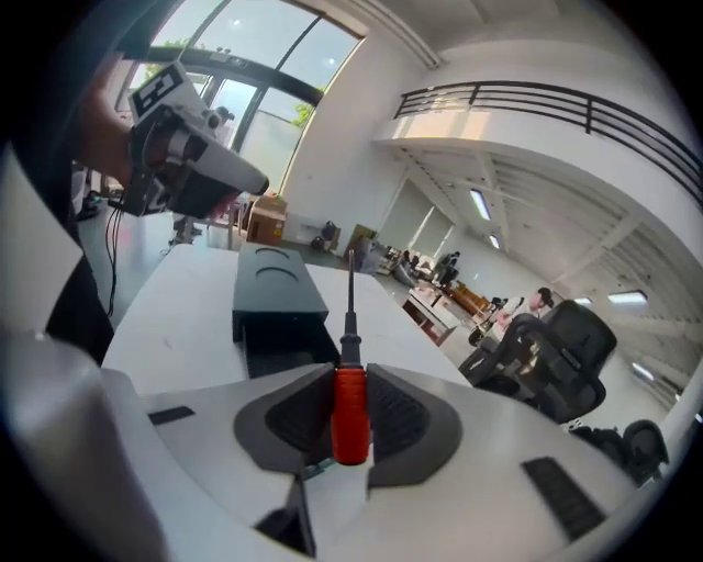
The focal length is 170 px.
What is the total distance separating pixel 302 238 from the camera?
3.291 metres

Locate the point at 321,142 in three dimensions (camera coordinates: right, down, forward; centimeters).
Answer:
(-57.0, -241.7, 234.4)

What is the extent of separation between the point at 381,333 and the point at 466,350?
134.21 inches

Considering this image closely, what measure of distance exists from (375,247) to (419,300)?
213.7cm

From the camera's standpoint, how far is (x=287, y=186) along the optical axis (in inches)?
101.41

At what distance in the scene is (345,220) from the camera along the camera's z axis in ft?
11.475

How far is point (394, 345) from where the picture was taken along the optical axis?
1.313 ft

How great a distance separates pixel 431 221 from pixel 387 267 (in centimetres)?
211.5

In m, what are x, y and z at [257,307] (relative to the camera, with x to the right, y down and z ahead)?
(-0.145, 0.041, 0.225)

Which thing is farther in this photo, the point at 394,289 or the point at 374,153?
the point at 394,289

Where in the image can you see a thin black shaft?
[350, 294]

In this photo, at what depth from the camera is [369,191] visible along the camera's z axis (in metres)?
3.329

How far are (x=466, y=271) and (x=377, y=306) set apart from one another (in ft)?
20.388

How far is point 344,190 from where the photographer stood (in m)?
3.083

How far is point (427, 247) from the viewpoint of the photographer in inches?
218.30

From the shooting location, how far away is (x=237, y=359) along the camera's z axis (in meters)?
0.211

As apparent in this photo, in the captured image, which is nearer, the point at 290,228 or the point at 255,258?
the point at 255,258

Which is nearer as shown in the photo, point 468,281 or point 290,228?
point 290,228
